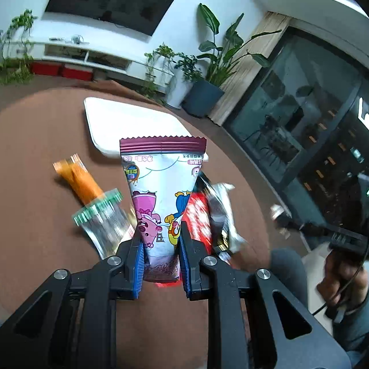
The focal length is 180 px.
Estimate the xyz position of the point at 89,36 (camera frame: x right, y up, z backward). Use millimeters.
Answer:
(-1066, 1809, -1339)

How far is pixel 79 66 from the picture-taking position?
1.473 meters

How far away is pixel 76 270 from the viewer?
165mm

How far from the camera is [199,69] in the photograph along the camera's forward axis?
2254 mm

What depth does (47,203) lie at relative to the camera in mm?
194

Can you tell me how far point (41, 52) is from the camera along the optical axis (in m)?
1.045

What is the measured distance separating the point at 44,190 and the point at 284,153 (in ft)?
10.716

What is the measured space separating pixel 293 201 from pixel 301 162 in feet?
2.176

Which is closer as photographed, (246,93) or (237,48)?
(237,48)

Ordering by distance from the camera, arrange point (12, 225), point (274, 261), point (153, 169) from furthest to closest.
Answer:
point (274, 261) → point (12, 225) → point (153, 169)

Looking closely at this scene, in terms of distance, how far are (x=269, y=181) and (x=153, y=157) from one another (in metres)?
3.060

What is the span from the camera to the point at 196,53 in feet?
7.012

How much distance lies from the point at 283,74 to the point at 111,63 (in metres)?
2.940

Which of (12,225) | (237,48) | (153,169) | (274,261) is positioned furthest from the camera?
(237,48)

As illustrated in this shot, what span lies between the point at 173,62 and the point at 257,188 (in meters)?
2.028

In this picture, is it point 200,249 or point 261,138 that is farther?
point 261,138

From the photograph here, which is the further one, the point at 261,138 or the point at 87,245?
the point at 261,138

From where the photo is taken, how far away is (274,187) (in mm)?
2725

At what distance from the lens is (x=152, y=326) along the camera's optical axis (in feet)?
0.553

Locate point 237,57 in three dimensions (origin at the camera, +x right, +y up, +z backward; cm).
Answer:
(93.7, 202.8, -225.0)

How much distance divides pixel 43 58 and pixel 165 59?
1.528m

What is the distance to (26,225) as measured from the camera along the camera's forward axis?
15.5 centimetres

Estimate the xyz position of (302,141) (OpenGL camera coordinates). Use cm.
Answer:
(208.1, 71.8, -254.0)
